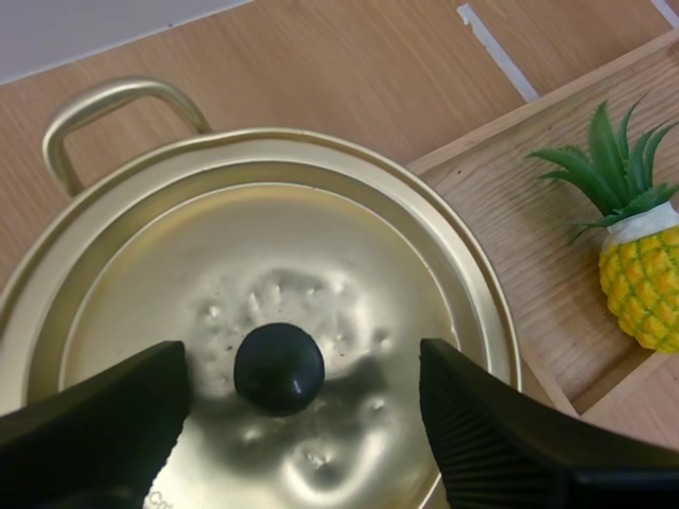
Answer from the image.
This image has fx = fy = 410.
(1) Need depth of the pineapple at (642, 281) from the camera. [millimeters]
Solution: About 197 mm from the camera.
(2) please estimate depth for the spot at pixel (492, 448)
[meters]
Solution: About 0.069 m from the camera.
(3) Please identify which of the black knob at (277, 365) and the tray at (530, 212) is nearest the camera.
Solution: The black knob is the nearer one.
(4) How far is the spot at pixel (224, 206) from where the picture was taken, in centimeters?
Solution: Roughly 15.1 cm.
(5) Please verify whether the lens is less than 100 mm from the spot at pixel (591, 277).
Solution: no
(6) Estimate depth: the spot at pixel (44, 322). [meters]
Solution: It's about 0.125 m away.
